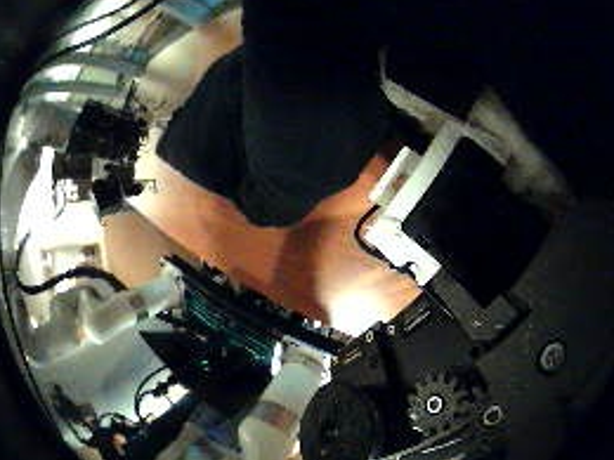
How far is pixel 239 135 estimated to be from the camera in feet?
0.68

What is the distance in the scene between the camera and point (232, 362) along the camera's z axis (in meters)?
0.43

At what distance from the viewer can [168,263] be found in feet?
1.52

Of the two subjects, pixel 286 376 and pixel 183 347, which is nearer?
pixel 286 376

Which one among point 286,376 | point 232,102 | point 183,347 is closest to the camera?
point 232,102

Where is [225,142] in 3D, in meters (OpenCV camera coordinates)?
(-0.111, -0.118, 0.214)

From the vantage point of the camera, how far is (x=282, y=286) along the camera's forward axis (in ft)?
0.86

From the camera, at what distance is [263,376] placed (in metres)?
0.39

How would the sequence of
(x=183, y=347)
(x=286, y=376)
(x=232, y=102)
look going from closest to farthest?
1. (x=232, y=102)
2. (x=286, y=376)
3. (x=183, y=347)

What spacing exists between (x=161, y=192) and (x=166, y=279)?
0.885 feet

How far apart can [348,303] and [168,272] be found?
0.55 meters

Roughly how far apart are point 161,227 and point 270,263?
1.103 feet

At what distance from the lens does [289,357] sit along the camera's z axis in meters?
0.33

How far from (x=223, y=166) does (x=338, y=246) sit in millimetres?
187

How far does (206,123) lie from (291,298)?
11.66 inches

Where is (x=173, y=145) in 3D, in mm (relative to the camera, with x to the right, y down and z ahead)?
(-245, -154, 259)

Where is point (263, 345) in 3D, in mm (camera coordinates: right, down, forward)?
(-106, 274, 371)

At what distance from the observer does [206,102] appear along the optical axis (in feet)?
0.73

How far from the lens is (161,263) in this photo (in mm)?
478

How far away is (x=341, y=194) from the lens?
0.21 m

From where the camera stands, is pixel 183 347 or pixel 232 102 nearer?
pixel 232 102

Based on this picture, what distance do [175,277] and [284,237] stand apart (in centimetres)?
43.6

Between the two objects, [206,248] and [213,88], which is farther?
[206,248]
